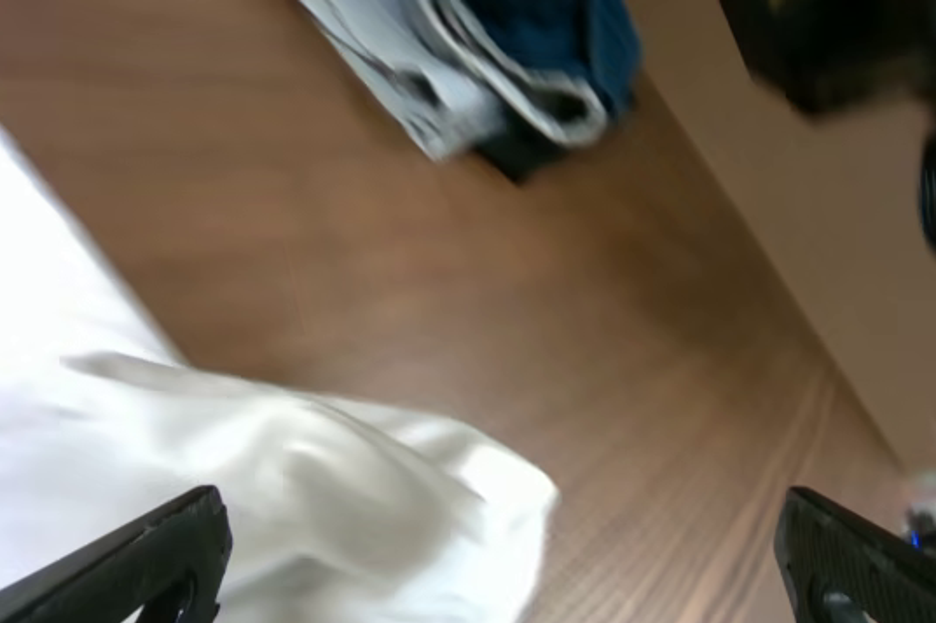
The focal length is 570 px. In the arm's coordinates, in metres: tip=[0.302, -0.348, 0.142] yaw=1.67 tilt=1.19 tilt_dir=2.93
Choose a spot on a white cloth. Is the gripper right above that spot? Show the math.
White cloth: at (388, 508)
Where the gripper would land: (233, 618)
Gap right in the image ≈ 0.049 m
Gap up in the image ≈ 0.045 m
Image right, in the arm's axes = (cos(yaw), sin(yaw)) = (cos(1.67), sin(1.67)) = (-0.099, 0.995)
Image up, in the arm's axes = (-sin(yaw), cos(yaw)) = (-0.995, -0.099)
Move = gap right * image right + gap up * image up = 0.049 * (-0.099, 0.995) + 0.045 * (-0.995, -0.099) = (-0.050, 0.044) m
Goal = tip + move = (0.302, -0.348) + (-0.050, 0.044) = (0.252, -0.304) m
Length of the move = sqrt((-0.050)^2 + 0.044^2) = 0.067 m
Lined up (within 0.02 m)? 0.067 >= 0.02, so no
